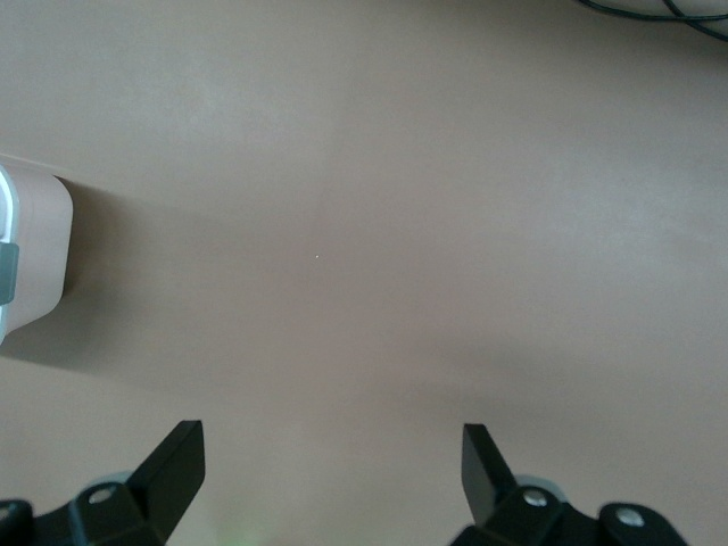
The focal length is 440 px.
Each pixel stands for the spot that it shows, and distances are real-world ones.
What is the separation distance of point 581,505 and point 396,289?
43.5cm

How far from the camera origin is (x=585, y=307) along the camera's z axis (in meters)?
0.606

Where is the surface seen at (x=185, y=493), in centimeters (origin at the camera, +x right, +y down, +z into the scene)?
(-5.6, 6.8, 13.6)

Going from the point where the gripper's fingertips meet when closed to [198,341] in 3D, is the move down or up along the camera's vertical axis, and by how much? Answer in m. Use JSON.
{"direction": "down", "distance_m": 0.033}

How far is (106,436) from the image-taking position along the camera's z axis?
62.7cm

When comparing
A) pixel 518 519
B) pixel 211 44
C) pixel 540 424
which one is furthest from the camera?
pixel 540 424

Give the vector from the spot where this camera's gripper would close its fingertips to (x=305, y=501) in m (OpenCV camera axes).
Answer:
(-0.080, 0.275, 0.484)

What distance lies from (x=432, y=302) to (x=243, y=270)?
0.848 feet

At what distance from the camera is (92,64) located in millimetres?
546

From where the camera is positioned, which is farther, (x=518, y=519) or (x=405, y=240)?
(x=405, y=240)

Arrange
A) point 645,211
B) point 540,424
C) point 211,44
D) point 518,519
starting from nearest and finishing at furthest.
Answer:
1. point 518,519
2. point 211,44
3. point 645,211
4. point 540,424

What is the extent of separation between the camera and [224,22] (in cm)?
54.1

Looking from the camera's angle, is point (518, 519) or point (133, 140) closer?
point (518, 519)

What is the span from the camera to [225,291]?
1.952 feet

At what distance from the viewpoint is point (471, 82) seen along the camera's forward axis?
1.826 ft

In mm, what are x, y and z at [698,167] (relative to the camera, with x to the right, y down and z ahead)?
(440, -142, 577)

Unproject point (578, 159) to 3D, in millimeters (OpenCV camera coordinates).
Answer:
(277, -151, 574)

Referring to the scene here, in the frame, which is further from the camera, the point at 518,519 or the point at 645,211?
the point at 645,211

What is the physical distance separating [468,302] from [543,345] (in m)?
0.125

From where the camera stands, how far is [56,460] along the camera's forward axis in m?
0.631

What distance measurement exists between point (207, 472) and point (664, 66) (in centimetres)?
83.1

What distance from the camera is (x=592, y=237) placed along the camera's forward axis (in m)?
0.590

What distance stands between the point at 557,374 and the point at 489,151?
0.325m

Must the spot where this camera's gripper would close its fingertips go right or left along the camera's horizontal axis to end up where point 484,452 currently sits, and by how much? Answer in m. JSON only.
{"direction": "right", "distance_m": 0.045}

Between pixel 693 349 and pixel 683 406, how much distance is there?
3.37 inches

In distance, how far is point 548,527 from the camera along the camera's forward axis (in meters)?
0.097

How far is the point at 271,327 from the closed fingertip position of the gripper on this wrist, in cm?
45.6
